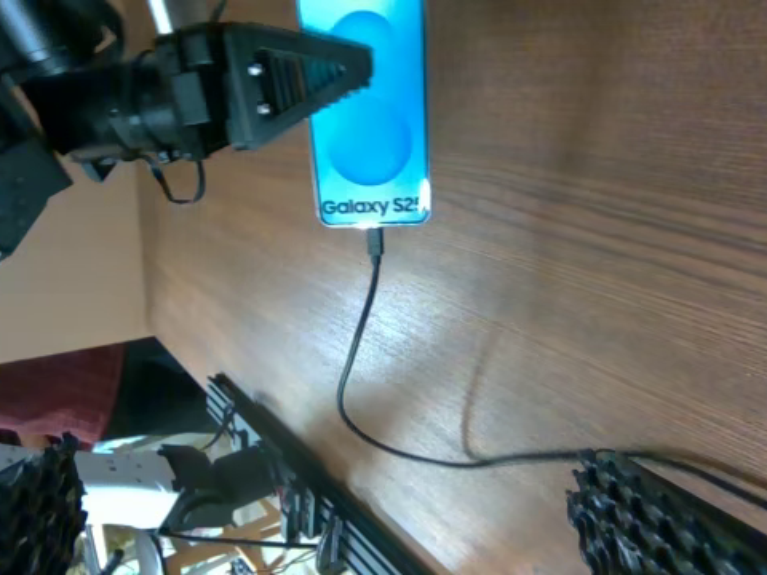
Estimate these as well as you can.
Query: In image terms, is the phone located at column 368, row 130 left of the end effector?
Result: no
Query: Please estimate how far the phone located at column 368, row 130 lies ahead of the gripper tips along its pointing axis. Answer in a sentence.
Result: To be level with the phone located at column 368, row 130, the gripper must still advance 24.1 centimetres.
